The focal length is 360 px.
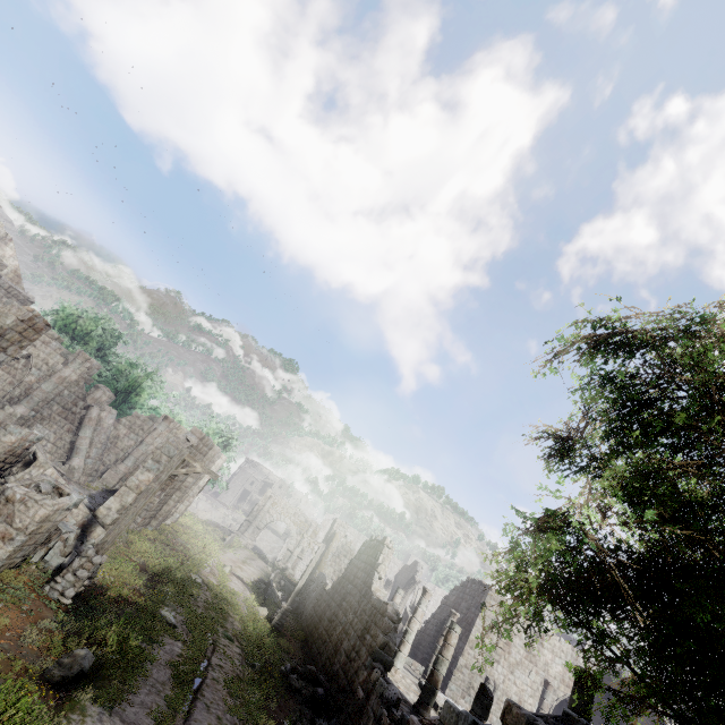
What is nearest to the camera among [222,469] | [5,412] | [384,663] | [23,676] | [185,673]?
[23,676]

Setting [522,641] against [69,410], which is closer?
[69,410]

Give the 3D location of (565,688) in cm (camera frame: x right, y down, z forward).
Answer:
(1363, 2183, 2430)

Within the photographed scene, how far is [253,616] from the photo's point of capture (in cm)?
1792

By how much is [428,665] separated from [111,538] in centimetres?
1904

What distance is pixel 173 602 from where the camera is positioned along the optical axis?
14227 millimetres

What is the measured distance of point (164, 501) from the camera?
21.5 m

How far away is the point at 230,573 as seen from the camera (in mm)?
24141

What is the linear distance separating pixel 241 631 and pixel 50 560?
27.2 feet

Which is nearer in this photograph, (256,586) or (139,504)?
(139,504)

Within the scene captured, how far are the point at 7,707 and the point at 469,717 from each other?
8.37 m

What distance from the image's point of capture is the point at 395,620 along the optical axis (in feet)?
46.6

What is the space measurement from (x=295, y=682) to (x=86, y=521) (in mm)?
10142

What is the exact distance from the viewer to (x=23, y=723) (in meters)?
5.69

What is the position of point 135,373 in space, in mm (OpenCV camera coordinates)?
(-19081, 904, 30453)

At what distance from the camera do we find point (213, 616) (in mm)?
15312

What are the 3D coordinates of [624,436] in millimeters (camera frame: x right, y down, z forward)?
(4174, 1181, 5770)

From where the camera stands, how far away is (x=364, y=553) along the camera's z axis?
2144 cm

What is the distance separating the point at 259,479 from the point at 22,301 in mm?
56697

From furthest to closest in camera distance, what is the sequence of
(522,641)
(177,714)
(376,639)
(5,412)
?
1. (522,641)
2. (5,412)
3. (376,639)
4. (177,714)

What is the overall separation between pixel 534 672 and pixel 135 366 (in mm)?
39647

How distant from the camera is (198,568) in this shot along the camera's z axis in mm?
20000

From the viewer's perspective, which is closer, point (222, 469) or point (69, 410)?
point (69, 410)
